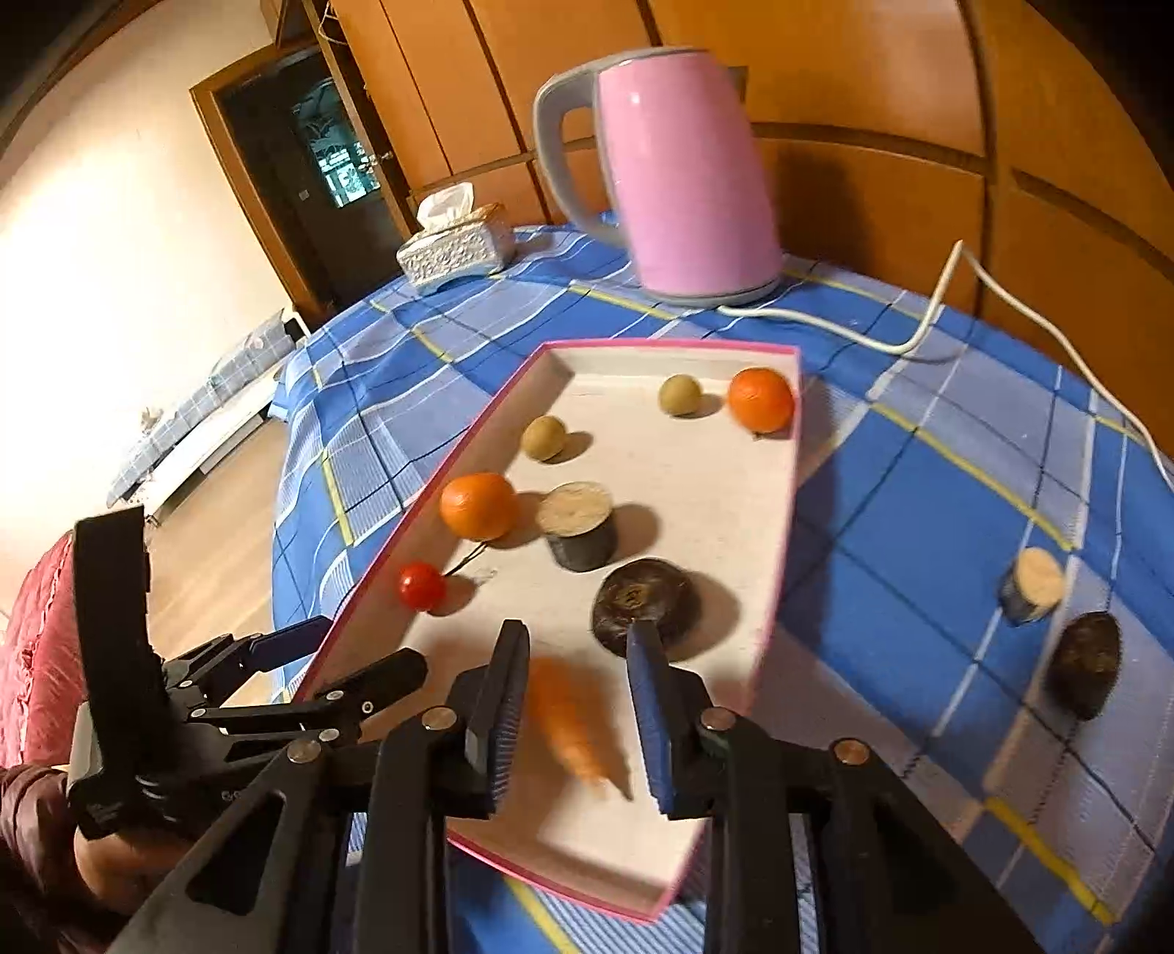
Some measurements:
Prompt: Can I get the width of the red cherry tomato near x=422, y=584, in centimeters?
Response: 2.6 centimeters wide.

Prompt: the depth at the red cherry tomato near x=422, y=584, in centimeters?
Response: Close to 21.3 centimeters.

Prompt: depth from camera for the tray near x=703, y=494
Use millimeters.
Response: Estimated at 228 millimeters.

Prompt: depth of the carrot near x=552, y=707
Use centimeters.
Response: Estimated at 17.3 centimeters.

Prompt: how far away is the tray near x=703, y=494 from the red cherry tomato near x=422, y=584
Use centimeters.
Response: Roughly 15.0 centimeters in a straight line.

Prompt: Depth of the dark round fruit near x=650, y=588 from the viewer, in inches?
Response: That's 6.8 inches.

